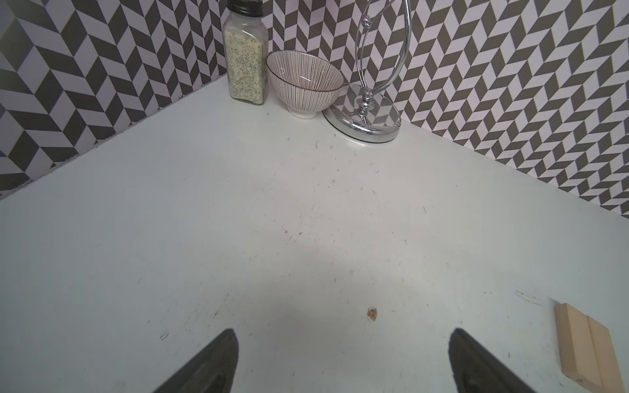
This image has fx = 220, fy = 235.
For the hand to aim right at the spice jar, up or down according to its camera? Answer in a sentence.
It's up.

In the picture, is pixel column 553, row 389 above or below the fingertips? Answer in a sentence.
Pixel column 553, row 389 appears below the fingertips in the picture.

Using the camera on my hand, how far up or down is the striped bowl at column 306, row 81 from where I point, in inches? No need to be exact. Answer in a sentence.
Go 4 inches up.

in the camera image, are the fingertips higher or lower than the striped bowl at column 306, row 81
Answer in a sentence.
In the camera image, the fingertips appear lower than the striped bowl at column 306, row 81.

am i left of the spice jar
No

